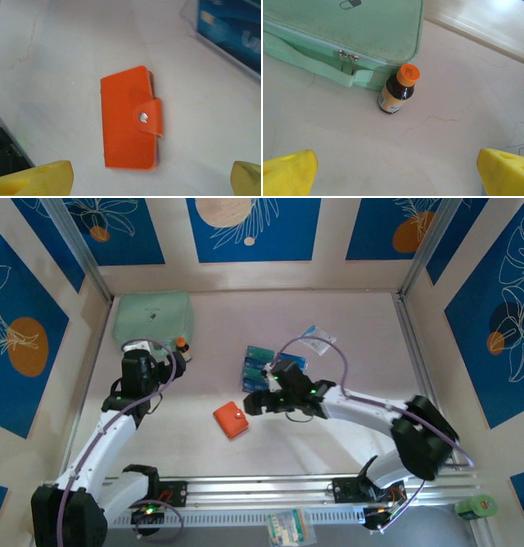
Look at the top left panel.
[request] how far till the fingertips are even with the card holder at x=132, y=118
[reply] 3.6 inches
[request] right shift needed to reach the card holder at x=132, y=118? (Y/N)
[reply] N
